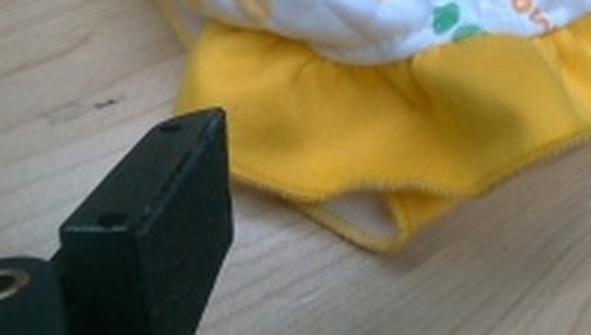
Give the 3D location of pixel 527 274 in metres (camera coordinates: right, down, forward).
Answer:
(0.053, 0.025, 0.145)

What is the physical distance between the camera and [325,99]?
0.15 metres

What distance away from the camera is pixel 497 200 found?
152mm

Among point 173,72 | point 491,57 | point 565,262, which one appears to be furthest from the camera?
point 173,72

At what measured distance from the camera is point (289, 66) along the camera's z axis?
146 millimetres

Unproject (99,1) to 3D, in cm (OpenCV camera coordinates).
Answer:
(-5.2, -4.5, 17.7)

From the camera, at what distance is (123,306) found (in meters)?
0.07

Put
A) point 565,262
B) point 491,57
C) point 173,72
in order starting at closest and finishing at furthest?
point 491,57 → point 565,262 → point 173,72

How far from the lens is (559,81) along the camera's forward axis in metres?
0.12

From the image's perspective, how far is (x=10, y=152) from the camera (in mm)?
158

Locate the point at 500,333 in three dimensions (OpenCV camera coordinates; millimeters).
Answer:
(45, 36, 140)

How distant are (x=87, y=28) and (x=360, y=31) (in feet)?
0.26

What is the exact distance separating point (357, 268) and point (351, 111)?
3.6 centimetres

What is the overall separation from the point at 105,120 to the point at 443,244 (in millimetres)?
86

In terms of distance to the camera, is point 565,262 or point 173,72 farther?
point 173,72

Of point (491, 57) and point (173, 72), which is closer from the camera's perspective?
point (491, 57)

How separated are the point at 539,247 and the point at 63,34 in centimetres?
13.1

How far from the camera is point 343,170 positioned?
5.67 inches

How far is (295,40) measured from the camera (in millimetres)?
148

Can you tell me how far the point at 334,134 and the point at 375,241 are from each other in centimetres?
2.6

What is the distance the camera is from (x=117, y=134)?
16.0 centimetres
